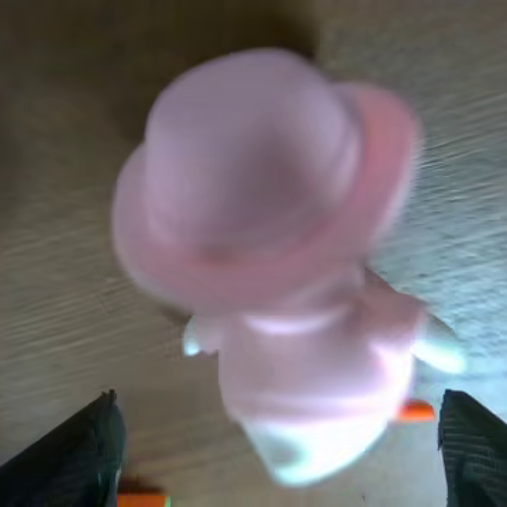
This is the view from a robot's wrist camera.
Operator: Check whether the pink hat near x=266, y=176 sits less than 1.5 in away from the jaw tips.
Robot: no
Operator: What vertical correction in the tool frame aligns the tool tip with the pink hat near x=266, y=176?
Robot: up: 1.7 in
